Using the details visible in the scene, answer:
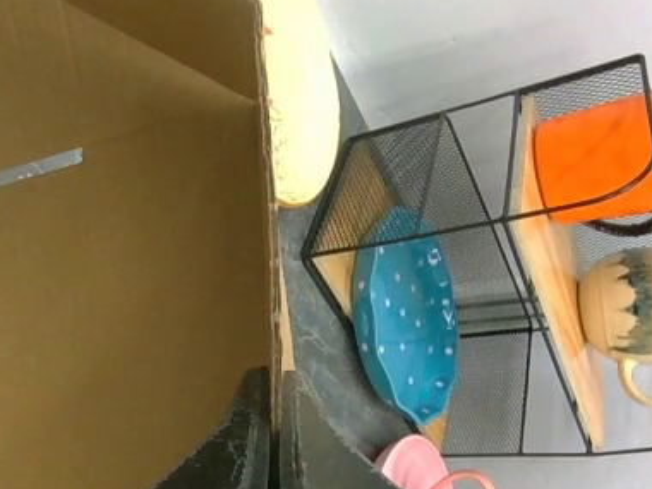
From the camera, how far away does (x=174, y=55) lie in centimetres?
17.5

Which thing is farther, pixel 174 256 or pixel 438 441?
pixel 438 441

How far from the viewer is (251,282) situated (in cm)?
17.1

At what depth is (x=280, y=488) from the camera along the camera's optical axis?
8.3 centimetres

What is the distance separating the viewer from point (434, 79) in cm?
66.5

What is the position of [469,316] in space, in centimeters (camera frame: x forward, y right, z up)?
(80.4, 16.9, -8.6)

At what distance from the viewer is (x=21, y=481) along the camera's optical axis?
0.20 meters

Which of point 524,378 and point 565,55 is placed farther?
point 524,378

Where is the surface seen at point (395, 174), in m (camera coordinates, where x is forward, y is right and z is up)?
(0.640, 0.064, 0.065)

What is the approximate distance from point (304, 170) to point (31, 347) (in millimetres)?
331

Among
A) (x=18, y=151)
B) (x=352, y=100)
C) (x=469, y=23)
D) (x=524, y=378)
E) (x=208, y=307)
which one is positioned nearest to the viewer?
(x=208, y=307)

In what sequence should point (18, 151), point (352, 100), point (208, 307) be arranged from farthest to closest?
point (352, 100) → point (18, 151) → point (208, 307)

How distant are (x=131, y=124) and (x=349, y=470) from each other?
0.13 meters

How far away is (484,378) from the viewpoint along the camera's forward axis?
0.74 meters

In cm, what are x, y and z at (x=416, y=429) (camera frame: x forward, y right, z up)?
(64.9, 8.7, -18.1)

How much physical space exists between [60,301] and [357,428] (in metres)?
0.41

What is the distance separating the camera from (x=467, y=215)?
64.7cm

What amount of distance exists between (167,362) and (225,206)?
47 mm

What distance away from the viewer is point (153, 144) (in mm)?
183

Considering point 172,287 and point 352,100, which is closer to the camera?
point 172,287

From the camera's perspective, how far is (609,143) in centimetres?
49.2

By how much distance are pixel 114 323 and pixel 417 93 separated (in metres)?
0.54
